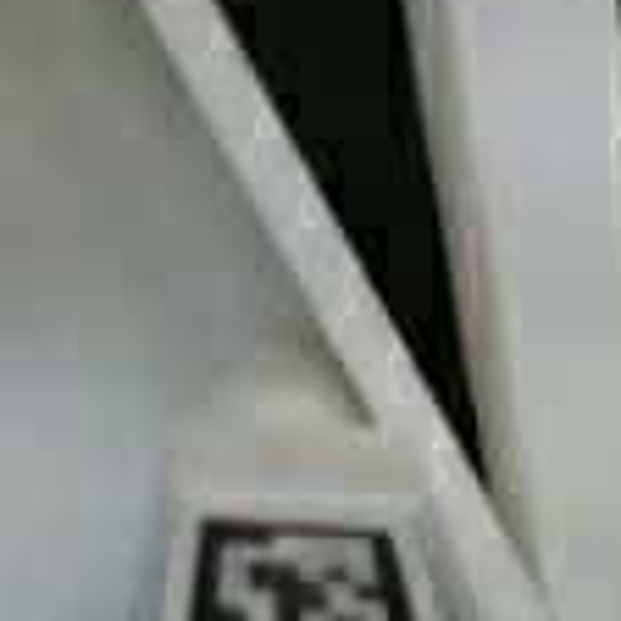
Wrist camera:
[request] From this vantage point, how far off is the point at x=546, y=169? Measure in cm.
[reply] 11.2
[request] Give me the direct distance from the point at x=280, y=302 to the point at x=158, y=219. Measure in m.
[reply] 0.020
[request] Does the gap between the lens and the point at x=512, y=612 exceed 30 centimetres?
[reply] No
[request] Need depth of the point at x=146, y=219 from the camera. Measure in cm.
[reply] 13.4
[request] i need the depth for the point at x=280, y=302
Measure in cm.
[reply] 13.6
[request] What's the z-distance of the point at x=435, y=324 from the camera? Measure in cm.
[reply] 14.1
